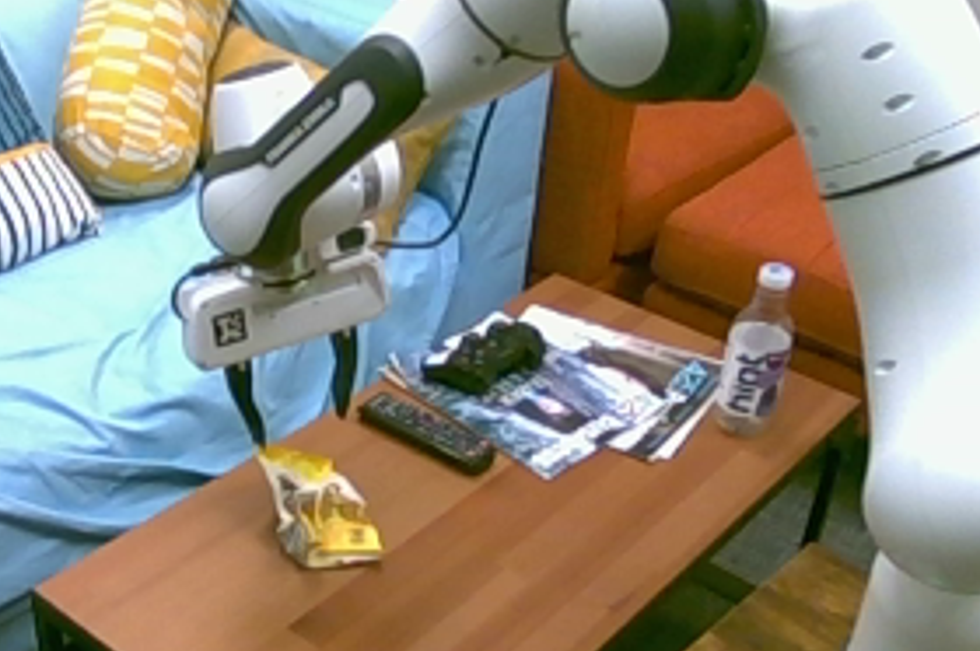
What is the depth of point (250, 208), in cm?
105.4
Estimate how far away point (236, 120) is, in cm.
115.4
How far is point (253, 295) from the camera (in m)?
1.24
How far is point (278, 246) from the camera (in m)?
1.07
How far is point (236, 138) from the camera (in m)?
1.16
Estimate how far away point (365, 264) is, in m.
1.27
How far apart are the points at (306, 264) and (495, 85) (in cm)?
31.5
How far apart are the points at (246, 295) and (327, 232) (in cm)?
15.3
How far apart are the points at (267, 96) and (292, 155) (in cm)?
14.8
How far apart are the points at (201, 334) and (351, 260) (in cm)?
15.2
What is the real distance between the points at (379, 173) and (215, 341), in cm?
22.5
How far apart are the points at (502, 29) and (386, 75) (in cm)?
8.4
